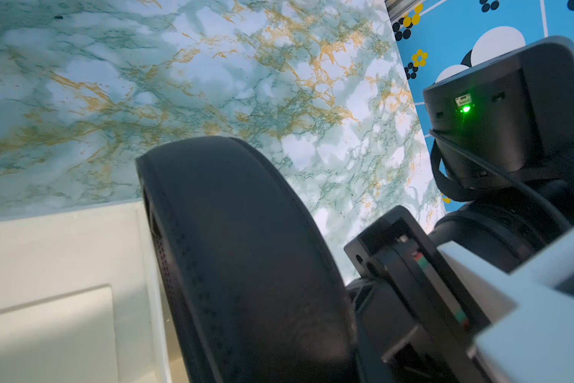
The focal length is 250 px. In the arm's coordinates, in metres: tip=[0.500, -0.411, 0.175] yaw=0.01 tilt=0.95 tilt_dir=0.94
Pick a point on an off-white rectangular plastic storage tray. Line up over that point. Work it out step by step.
Off-white rectangular plastic storage tray: pixel (29, 282)
Where the gripper would land: (187, 282)
Offset right in the picture: about -0.093 m
Offset up in the picture: about 0.009 m
Picture right, in the arm's axes = (cos(yaw), sin(yaw)) = (cos(0.01), sin(0.01)) = (1.000, 0.010)
Picture up, in the arm's axes = (-sin(yaw), cos(yaw)) = (-0.010, 1.000)
Move = offset right * picture right + offset up * picture up = -0.093 * (1.000, 0.010) + 0.009 * (-0.010, 1.000) = (-0.093, 0.008) m
Goal = tip + move = (0.500, -0.411) + (-0.093, 0.008) = (0.407, -0.403) m
Distance to move = sqrt((-0.093)^2 + 0.008^2) = 0.093 m
Already lined up (within 0.02 m)? 0.093 >= 0.02, so no
